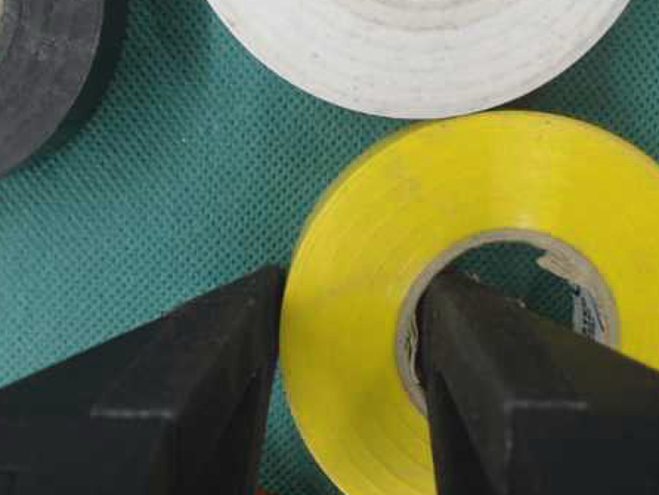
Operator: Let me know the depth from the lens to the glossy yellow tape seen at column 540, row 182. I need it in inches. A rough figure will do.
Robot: 6 in from the camera.
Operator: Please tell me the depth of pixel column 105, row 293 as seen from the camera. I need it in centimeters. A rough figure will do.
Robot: Estimated at 17 cm.
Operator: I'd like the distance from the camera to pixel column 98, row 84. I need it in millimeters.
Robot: Depth: 154 mm.
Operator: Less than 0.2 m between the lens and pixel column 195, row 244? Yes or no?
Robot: Yes.
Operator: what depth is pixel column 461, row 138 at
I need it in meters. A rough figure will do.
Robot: Looks like 0.14 m.
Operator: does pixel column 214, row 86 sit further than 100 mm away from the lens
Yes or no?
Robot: Yes.
